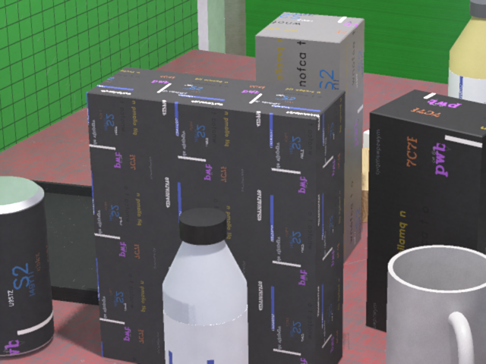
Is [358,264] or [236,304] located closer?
[236,304]

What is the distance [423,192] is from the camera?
3.400 ft

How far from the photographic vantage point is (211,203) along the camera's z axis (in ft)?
3.237

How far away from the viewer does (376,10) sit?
331.9 cm

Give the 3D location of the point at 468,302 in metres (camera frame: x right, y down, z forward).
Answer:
(0.147, 0.078, 0.942)

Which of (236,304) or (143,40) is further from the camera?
(143,40)

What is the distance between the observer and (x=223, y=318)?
0.917 meters

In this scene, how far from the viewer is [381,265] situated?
1.080 metres

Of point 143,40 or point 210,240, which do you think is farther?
point 143,40

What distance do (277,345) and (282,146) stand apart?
149 mm

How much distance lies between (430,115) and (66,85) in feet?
2.031

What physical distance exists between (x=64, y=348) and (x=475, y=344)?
0.315 meters

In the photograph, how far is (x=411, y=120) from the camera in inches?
40.32

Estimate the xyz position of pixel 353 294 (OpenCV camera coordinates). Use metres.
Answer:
(0.088, 0.090, 1.159)

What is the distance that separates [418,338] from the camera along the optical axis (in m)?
0.956

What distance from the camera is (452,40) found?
325.6 centimetres

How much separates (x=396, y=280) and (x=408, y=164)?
0.113m
